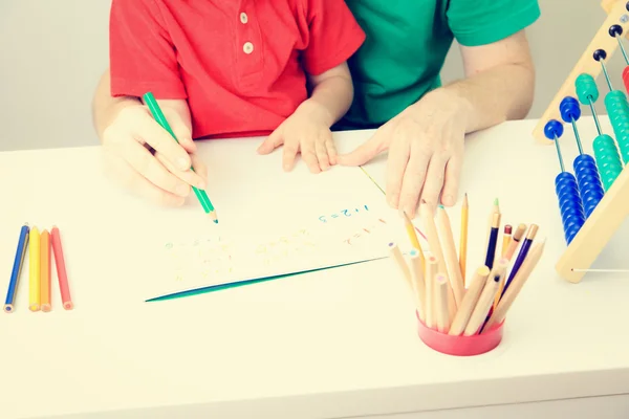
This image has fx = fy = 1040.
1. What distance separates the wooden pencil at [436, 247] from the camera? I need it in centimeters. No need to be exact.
The wooden pencil at [436, 247] is at a depth of 103 centimeters.
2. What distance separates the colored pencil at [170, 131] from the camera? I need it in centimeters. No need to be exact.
The colored pencil at [170, 131] is at a depth of 132 centimeters.
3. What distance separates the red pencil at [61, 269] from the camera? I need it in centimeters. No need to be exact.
The red pencil at [61, 269] is at a depth of 117 centimeters.
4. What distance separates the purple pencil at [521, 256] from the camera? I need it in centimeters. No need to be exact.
The purple pencil at [521, 256] is at a depth of 100 centimeters.
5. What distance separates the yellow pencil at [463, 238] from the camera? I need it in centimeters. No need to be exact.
The yellow pencil at [463, 238] is at a depth of 106 centimeters.
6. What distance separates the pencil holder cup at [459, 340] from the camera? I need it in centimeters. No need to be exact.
The pencil holder cup at [459, 340] is at a depth of 102 centimeters.
